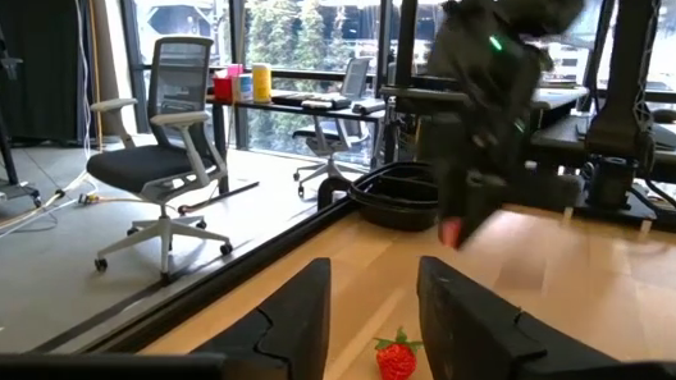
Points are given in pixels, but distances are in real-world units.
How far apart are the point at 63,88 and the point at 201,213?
2.037 metres

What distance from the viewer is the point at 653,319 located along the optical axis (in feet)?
1.274

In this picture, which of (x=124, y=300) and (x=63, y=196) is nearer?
(x=124, y=300)

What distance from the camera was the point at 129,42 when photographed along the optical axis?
3772mm

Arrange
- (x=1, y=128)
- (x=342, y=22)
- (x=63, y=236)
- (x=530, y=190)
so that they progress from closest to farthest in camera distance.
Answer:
(x=530, y=190) < (x=63, y=236) < (x=1, y=128) < (x=342, y=22)

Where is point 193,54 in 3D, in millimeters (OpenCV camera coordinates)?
(-668, -627, 1940)

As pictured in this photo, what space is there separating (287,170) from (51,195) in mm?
1644

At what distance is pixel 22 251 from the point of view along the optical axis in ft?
6.914

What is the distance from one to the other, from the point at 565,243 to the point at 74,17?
13.360 ft

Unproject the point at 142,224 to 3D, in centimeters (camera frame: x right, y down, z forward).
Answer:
(-105.2, 18.7, 222.4)

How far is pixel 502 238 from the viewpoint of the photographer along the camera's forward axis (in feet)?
1.840

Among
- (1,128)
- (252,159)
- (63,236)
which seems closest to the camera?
(63,236)

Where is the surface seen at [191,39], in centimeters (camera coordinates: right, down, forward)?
(-67.9, -69.8, 194.0)

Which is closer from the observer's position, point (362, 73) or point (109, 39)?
point (362, 73)

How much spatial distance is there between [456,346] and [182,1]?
4.127 meters

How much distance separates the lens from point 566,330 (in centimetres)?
36.8

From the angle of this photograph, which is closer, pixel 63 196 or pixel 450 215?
pixel 450 215

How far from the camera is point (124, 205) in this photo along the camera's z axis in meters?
2.729

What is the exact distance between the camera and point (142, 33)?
3800mm

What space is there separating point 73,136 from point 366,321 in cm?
405.0

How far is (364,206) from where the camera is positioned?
595 millimetres

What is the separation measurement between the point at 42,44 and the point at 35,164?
1.026 m

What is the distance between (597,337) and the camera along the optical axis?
1.183 feet
